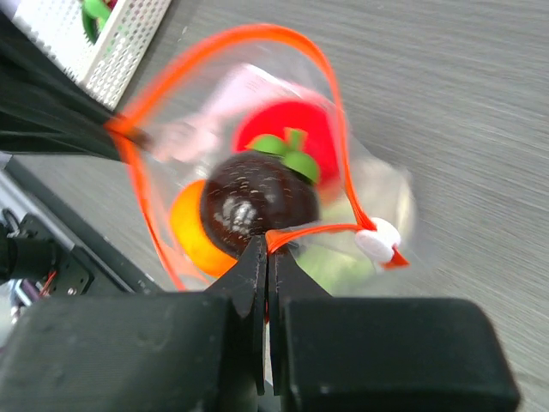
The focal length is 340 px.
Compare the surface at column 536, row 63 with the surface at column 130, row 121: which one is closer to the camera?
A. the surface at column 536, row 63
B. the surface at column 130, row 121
B.

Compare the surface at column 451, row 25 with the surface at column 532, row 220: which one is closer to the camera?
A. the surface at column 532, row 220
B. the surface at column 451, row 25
A.

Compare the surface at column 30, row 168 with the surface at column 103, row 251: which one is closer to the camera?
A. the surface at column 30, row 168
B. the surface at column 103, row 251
B.

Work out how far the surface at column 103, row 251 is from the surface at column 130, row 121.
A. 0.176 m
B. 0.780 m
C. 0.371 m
C.

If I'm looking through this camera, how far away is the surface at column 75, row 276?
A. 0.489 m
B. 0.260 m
A.

